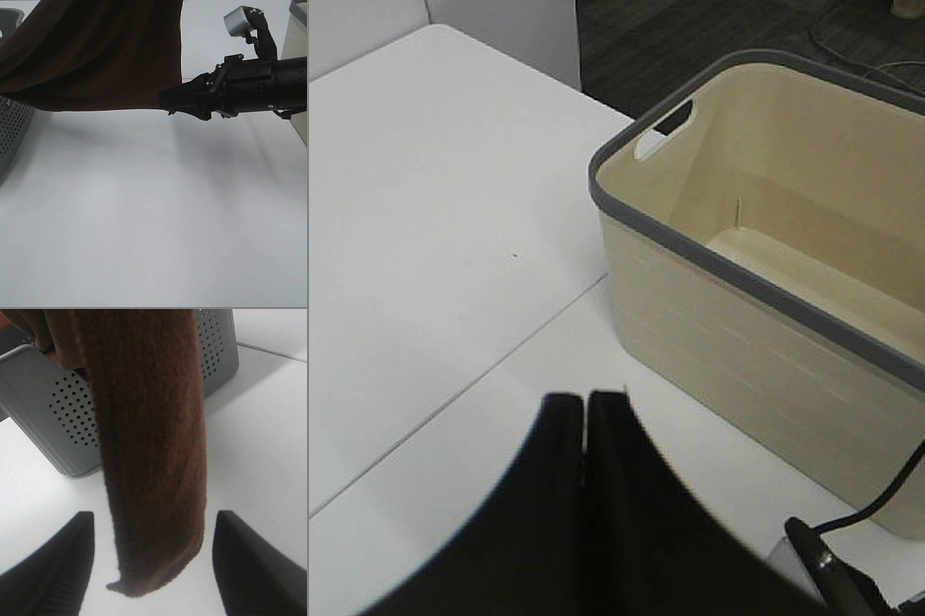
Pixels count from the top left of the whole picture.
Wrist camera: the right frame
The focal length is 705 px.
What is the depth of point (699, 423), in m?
0.62
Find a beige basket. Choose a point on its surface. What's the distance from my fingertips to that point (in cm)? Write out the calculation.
Where the fingertips would meet: at (581, 443), depth ≈ 12.1 cm
Beige basket: at (742, 333), depth ≈ 50.6 cm
Ahead = object depth − fingertip depth = 50.6 − 12.1 = 38.5 cm
Right of the fingertips ≈ 11.5 cm
Down from the fingertips ≈ 2.2 cm
Distance = √(ahead² + right² + down²) = √(38.5² + 11.5² + 2.2²) = 40.2 cm
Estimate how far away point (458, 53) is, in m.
1.09
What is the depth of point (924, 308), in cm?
67.4
